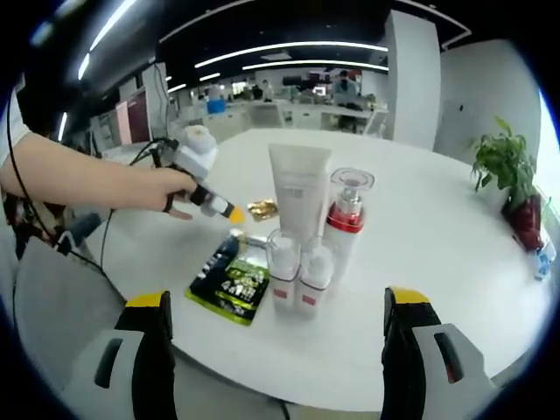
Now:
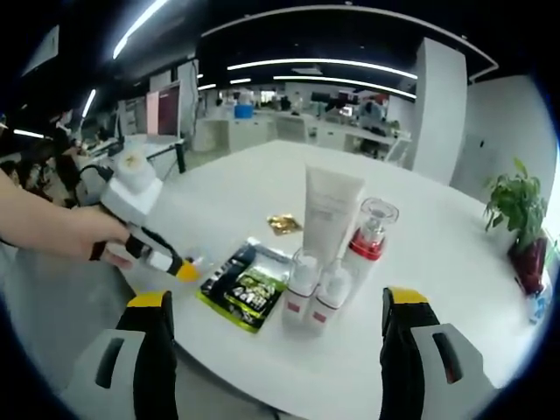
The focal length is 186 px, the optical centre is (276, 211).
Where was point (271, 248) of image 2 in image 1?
[254, 236]
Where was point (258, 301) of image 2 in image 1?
[247, 292]
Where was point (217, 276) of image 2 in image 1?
[204, 273]
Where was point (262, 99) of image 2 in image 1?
[233, 91]
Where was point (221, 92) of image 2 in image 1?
[192, 90]
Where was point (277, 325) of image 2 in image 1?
[269, 314]
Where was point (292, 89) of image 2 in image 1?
[262, 77]
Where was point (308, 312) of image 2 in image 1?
[297, 297]
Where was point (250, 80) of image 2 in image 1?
[220, 74]
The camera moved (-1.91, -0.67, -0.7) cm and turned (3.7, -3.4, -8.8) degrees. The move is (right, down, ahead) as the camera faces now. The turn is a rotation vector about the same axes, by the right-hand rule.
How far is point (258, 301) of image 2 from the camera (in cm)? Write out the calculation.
Match in image 1: (247, 292)
Lens distortion: too large to triangulate
Depth ≈ 24.4 cm
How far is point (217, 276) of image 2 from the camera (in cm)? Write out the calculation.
Match in image 1: (204, 273)
Lens distortion: too large to triangulate
Depth ≈ 27.9 cm
